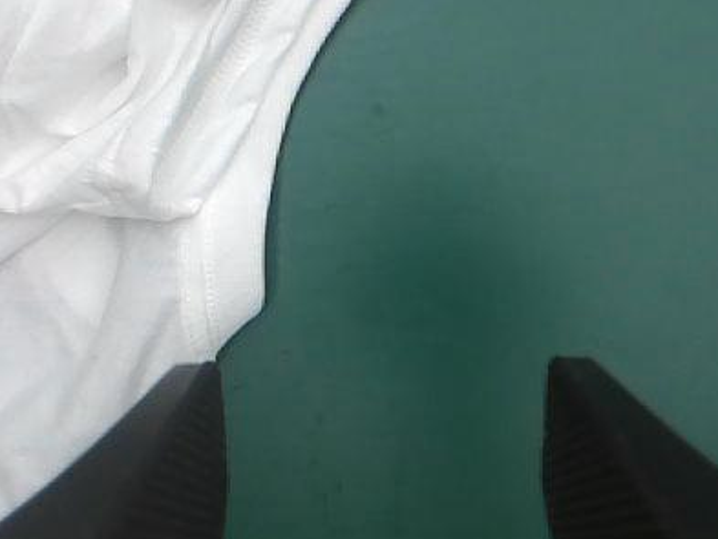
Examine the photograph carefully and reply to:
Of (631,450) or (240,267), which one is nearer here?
(631,450)

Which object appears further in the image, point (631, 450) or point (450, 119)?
point (450, 119)

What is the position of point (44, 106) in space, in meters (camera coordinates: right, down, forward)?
(-0.102, -0.053, 0.292)

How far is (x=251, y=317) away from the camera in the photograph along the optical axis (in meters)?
0.31

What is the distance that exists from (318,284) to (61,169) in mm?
93

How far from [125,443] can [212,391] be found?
18 millimetres

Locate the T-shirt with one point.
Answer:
(19, 211)

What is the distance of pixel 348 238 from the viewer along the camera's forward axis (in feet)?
1.01

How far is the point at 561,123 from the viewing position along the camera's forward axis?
0.30m

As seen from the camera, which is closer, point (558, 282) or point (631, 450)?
point (631, 450)

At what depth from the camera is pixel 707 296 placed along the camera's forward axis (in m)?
0.30

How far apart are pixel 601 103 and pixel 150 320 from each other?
169mm

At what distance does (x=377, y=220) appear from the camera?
30.6 centimetres

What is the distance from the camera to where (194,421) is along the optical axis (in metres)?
0.11

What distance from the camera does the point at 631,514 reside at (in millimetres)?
89

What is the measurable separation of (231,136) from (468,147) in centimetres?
8.0

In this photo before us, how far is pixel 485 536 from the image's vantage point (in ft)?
1.02

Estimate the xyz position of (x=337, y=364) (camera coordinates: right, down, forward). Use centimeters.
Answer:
(-0.7, 3.2, 31.1)
